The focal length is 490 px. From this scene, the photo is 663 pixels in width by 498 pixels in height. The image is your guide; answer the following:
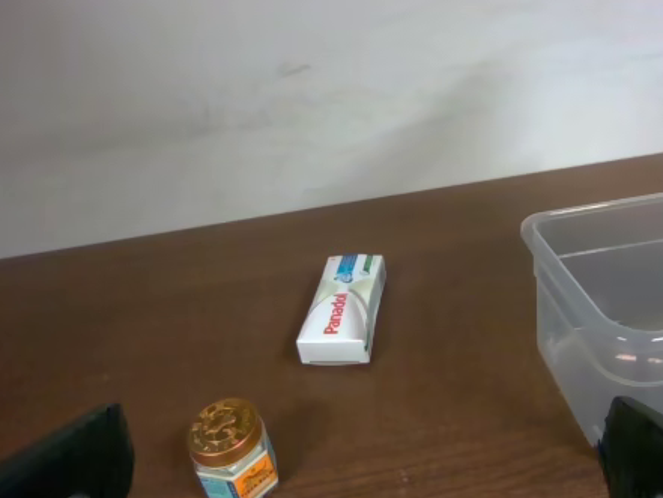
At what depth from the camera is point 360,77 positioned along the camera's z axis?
0.554 m

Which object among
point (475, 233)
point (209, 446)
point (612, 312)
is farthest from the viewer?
point (475, 233)

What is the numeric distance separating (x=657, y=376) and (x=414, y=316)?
0.697ft

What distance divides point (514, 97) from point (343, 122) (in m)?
0.205

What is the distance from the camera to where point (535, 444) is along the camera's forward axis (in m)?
0.272

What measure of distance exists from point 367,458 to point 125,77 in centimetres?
48.3

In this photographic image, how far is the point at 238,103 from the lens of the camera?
56.9 cm

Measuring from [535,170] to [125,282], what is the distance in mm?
504

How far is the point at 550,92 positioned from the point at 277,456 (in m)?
0.502

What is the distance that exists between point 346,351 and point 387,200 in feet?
0.979

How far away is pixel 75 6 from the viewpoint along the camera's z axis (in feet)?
1.729

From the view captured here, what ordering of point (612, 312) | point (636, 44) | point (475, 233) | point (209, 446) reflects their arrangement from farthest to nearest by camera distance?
point (636, 44), point (475, 233), point (612, 312), point (209, 446)

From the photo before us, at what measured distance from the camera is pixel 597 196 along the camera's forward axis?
0.524 m

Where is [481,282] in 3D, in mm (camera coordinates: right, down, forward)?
(133, 29, 422)

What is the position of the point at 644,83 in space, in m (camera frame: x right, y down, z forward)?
(0.375, -0.199, 0.555)

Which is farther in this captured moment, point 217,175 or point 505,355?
point 217,175

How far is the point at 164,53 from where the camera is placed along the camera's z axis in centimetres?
54.6

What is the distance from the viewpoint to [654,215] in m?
0.297

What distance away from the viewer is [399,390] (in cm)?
33.0

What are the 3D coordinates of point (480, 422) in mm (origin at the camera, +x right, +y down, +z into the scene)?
(92, 107, 294)

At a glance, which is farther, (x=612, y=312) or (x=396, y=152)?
(x=396, y=152)

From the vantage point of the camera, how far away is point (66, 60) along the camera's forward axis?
1.809 feet

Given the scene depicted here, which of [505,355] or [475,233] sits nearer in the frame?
[505,355]
